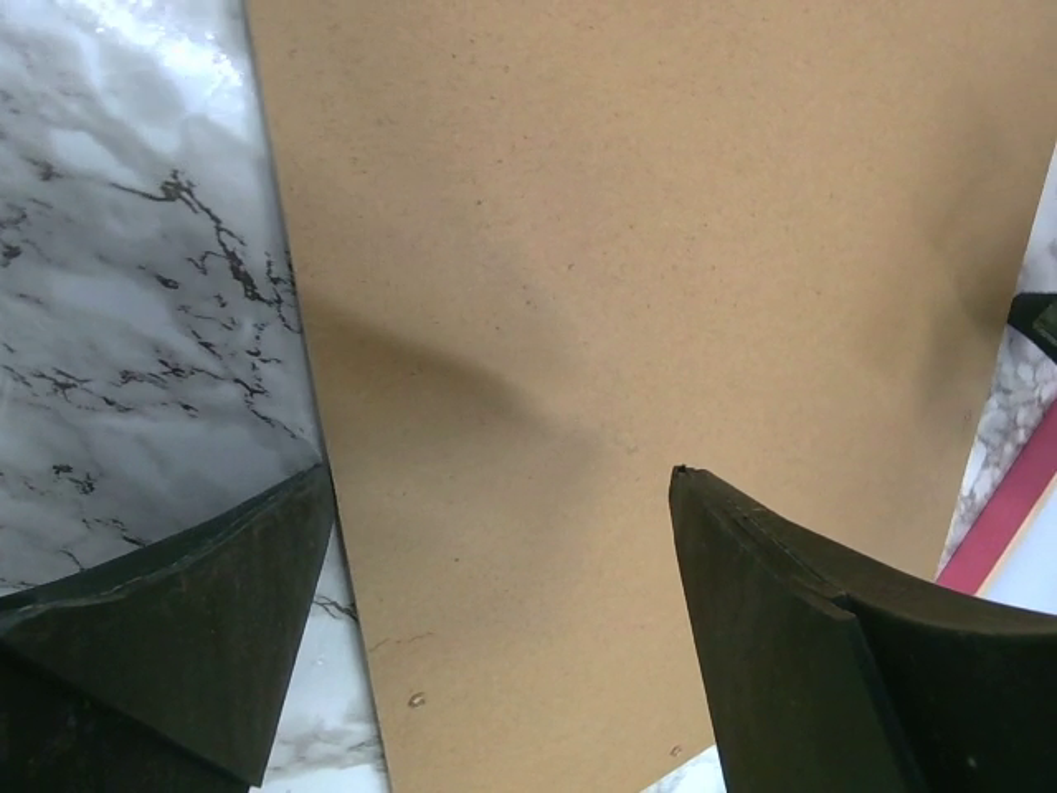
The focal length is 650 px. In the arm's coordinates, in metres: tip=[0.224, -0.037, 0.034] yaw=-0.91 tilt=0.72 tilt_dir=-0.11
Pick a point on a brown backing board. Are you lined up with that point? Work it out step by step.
Brown backing board: pixel (615, 240)
Going straight down, the gripper lands at: (460, 448)
Offset right in the image ~ 0.046 m
Offset up in the image ~ 0.049 m
Image right, in the arm's axes = (cos(yaw), sin(yaw)) = (cos(-0.91), sin(-0.91)) = (0.614, -0.790)
Image up, in the arm's axes = (-sin(yaw), cos(yaw)) = (0.790, 0.614)
Move = offset right * image right + offset up * image up = 0.046 * (0.614, -0.790) + 0.049 * (0.790, 0.614) = (0.067, -0.006) m
Target = tip + move = (0.224, -0.037) + (0.067, -0.006) = (0.291, -0.043) m
Distance to move = sqrt(0.067**2 + (-0.006)**2) = 0.067 m
Lined up (within 0.02 m)? 0.067 >= 0.02, so no
